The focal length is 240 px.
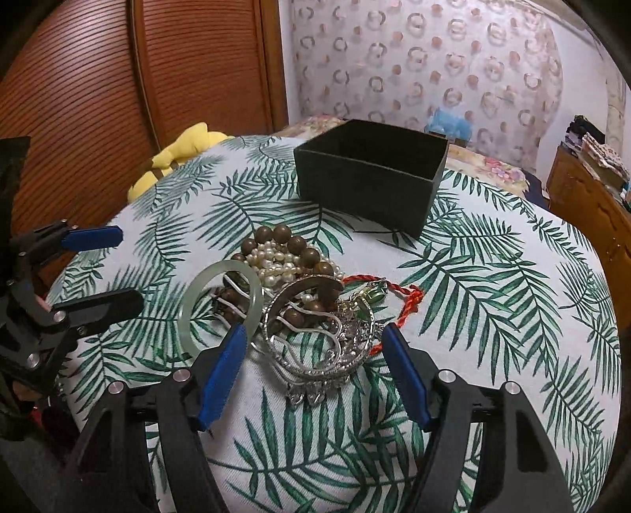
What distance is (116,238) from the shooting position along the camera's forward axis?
0.512 feet

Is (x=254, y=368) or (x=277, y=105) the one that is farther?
(x=277, y=105)

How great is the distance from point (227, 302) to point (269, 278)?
31 mm

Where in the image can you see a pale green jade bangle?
[219,302]

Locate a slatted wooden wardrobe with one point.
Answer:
[118, 99]

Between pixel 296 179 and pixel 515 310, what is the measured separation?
26.4 centimetres

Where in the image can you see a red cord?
(406, 304)

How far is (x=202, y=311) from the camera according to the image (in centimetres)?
16.4

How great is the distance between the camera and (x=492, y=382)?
0.110 metres

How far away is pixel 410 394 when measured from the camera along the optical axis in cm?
7.4

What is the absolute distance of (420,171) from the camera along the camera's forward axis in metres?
0.256

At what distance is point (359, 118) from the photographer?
6.004ft

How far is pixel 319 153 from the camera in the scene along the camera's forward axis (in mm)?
192

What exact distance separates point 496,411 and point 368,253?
0.490ft

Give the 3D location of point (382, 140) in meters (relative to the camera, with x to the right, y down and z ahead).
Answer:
(0.083, -0.154, 0.262)

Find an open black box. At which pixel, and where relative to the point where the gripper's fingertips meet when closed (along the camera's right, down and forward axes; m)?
[371,178], offset (0.044, -0.107, 0.053)

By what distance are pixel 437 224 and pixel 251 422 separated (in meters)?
0.220

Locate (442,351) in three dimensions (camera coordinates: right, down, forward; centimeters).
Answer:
(8.0, 5.4, 13.1)

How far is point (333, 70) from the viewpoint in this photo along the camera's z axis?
1.592m

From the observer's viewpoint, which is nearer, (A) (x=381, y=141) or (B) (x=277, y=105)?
(A) (x=381, y=141)

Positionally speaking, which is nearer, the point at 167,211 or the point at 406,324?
the point at 406,324
